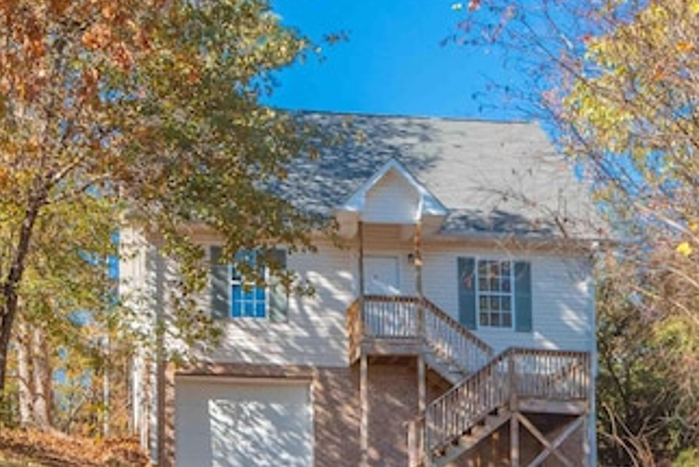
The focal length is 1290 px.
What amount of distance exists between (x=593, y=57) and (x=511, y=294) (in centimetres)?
1236

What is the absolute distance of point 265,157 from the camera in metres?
19.5

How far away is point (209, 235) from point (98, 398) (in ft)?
28.8

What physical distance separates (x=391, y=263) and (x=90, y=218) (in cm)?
634

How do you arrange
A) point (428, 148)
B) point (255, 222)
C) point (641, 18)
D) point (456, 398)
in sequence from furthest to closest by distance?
point (428, 148), point (456, 398), point (255, 222), point (641, 18)

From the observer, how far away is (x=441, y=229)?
2541 cm

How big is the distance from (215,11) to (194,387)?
9346 millimetres

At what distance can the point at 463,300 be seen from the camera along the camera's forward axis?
1013 inches

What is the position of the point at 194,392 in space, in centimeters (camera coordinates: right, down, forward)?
(-301, 309, 2512)

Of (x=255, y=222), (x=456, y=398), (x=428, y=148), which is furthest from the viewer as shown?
(x=428, y=148)

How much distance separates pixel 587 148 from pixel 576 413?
10.9 meters

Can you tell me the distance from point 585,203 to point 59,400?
22.0m

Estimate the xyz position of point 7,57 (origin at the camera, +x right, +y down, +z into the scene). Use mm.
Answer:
(-2751, -1413, 10573)

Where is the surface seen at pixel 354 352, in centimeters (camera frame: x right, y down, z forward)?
(11, 229, 2466)

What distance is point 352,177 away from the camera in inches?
1043

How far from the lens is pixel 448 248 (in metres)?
25.8

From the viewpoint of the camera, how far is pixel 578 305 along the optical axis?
26.0 m

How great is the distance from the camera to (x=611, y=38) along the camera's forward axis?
13.8 m

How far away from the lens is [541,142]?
94.5 feet

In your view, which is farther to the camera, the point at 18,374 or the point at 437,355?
the point at 18,374

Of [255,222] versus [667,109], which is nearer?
[667,109]

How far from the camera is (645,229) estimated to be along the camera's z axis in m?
14.8

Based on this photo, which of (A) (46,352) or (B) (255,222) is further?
(A) (46,352)
